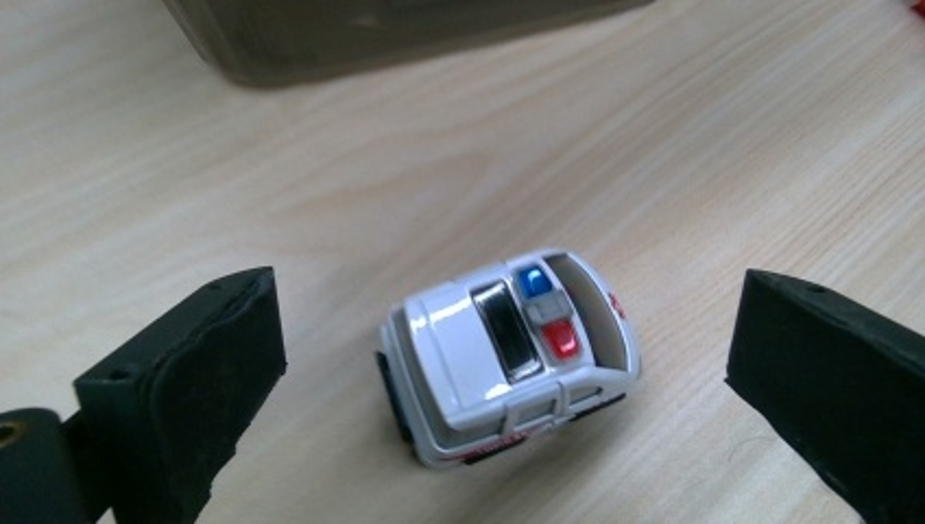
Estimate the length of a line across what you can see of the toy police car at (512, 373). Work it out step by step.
Real span ≈ 3.9 cm
Edges: (473, 273), (536, 431)
Span in the image = √((536 − 473)² + (431 − 273)²) = 170 px
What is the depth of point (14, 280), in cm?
13.6
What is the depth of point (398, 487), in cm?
12.1
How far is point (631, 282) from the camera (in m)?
0.148
